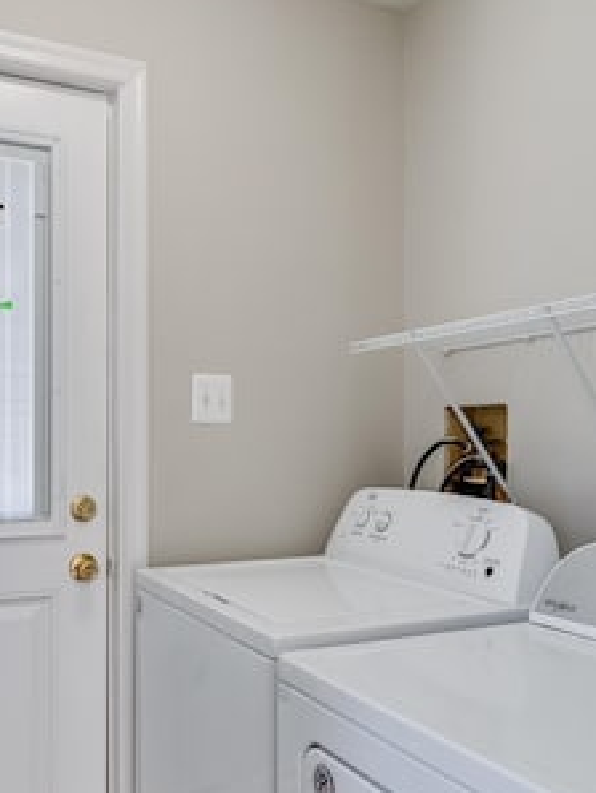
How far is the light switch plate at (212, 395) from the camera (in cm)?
198.8
